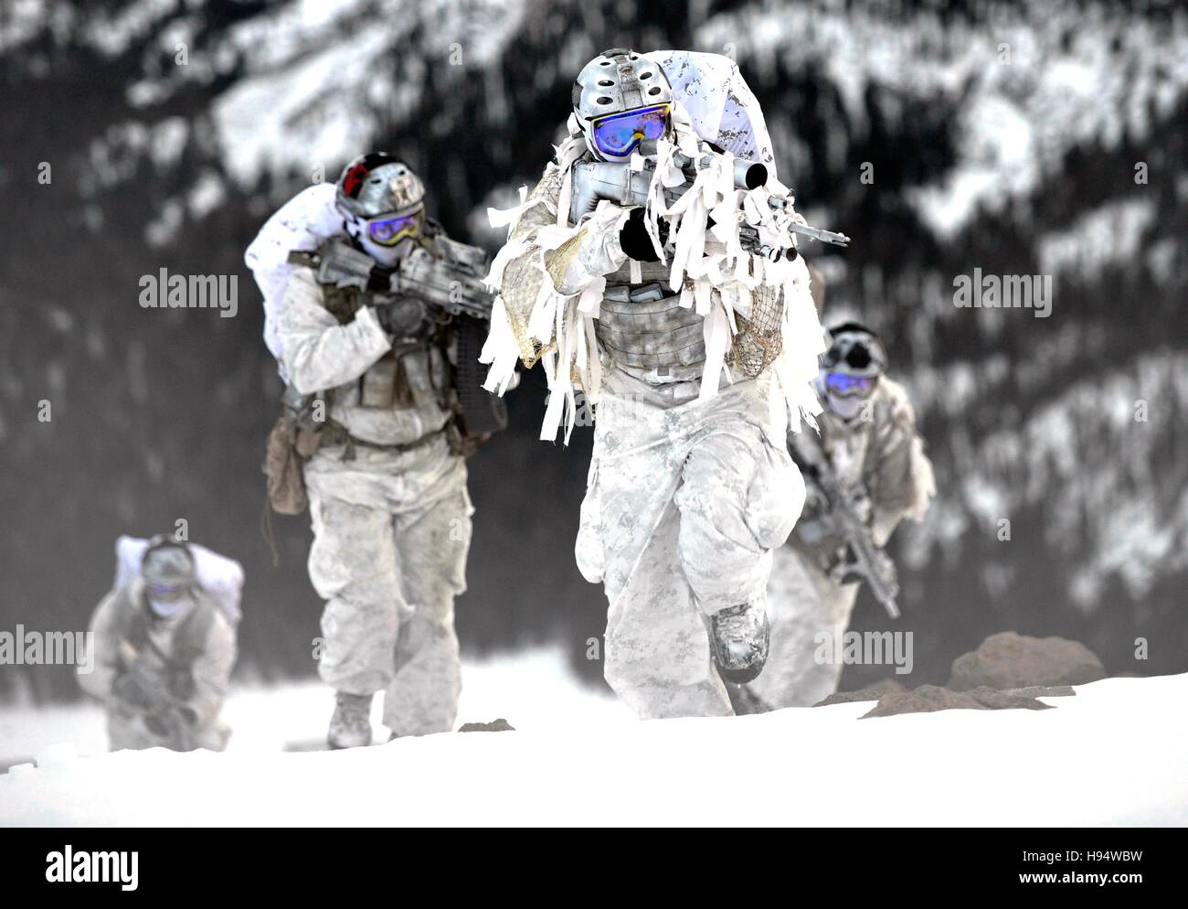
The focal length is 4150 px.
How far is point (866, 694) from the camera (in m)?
11.02
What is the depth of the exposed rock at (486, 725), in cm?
1189.1
